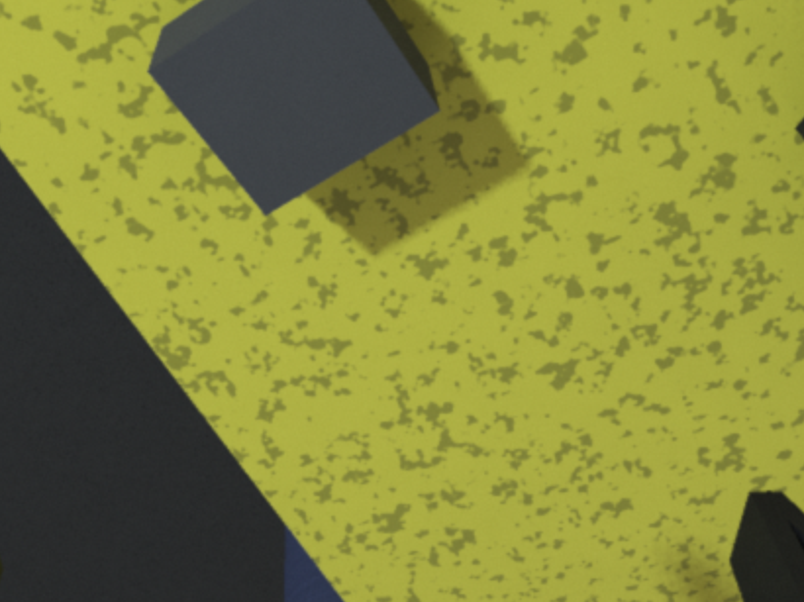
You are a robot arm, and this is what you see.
In this image, the block seen at column 295, row 67 sits on the gripper's left.
Measured against the claw, pixel column 512, row 559 lies right.
The block seen at column 295, row 67 lies ahead of the gripper tips, along the gripper axis, by 13.2 centimetres.
